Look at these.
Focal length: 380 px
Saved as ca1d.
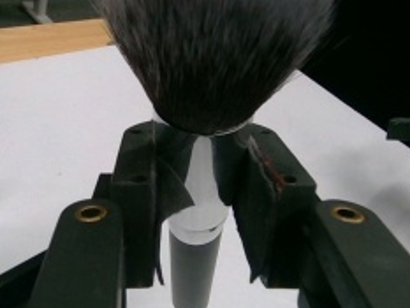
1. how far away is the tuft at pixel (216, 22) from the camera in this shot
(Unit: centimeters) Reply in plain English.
6.5 centimeters or so.
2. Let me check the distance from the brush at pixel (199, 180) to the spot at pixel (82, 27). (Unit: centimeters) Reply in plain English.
Looks like 50.6 centimeters.
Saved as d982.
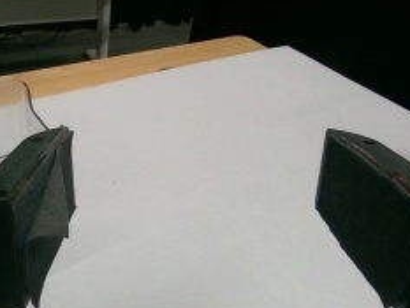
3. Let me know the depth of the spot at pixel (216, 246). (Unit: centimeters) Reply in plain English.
It's roughly 31.6 centimeters from the lens.
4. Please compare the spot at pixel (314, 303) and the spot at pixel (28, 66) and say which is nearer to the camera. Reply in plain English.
The spot at pixel (314, 303) is closer to the camera.
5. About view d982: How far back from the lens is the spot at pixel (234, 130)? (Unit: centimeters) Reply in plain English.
It's 45.5 centimeters away.
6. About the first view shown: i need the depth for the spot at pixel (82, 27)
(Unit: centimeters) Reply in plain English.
Its depth is about 52.5 centimeters.
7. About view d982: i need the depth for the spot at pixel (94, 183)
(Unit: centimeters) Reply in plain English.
Looks like 33.6 centimeters.
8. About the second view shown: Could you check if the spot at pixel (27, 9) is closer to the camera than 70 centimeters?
No
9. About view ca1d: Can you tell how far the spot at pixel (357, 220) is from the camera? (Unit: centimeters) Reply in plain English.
It's roughly 7.2 centimeters from the lens.
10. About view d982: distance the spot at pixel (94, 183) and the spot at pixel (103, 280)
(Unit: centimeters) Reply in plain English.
approx 9.8 centimeters
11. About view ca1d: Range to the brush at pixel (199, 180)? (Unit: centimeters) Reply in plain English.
The camera is 9.1 centimeters from the brush at pixel (199, 180).
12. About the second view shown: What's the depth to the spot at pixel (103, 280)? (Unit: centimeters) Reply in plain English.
The spot at pixel (103, 280) sits about 26.6 centimeters away.
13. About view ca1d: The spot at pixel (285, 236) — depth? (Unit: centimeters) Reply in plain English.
Estimated at 7.9 centimeters.
